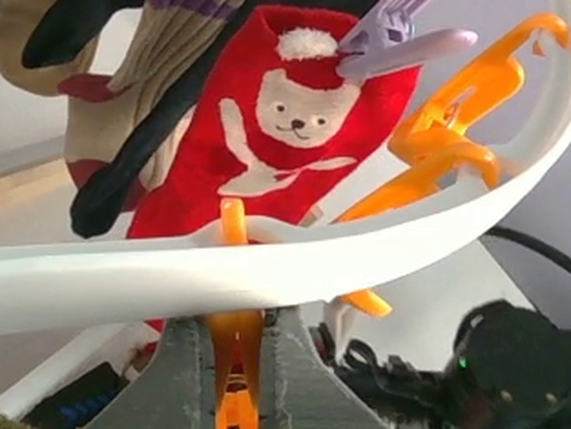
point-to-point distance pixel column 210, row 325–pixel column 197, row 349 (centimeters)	1.2
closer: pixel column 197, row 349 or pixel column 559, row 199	pixel column 197, row 349
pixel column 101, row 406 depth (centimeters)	49.2
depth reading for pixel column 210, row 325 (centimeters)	12.4
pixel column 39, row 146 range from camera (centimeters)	67.0
